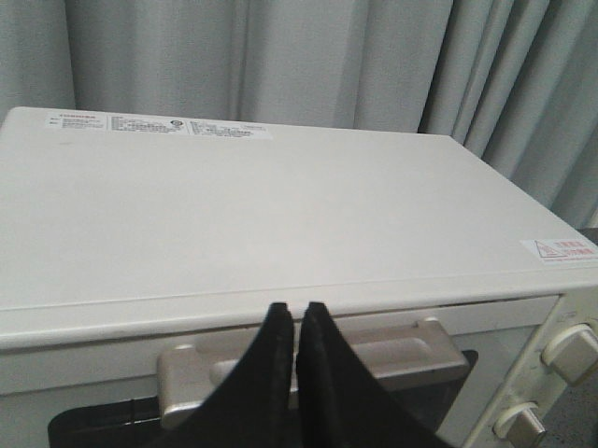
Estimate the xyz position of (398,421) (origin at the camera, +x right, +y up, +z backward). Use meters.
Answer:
(0.014, -0.030, -0.064)

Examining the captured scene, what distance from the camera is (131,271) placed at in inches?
7.54

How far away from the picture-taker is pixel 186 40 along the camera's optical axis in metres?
0.410

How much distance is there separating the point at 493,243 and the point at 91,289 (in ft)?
0.724

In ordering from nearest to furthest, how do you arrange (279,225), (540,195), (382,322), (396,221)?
1. (382,322)
2. (279,225)
3. (396,221)
4. (540,195)

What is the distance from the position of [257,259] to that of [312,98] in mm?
292

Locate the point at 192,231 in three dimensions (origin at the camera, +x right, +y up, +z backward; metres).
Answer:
(-0.052, -0.014, -0.225)

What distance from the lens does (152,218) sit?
227mm

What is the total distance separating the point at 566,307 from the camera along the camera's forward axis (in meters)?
0.264

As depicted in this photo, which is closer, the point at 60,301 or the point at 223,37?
the point at 60,301

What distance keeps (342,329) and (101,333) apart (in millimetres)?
101

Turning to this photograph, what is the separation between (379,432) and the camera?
0.061 m

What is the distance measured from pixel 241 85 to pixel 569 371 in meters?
0.370

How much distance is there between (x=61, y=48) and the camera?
1.230 feet

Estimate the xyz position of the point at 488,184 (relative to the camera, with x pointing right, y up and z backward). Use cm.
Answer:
(14.7, 1.5, -35.8)

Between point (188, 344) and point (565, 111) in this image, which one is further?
point (565, 111)

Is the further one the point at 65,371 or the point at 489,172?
the point at 489,172

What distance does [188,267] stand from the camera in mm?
201

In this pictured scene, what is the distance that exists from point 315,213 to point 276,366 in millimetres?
187

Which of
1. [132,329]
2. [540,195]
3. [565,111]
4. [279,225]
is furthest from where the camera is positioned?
[540,195]

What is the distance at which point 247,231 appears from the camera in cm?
23.4

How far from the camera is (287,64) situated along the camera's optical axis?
45.0 centimetres

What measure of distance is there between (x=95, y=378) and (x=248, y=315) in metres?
0.062
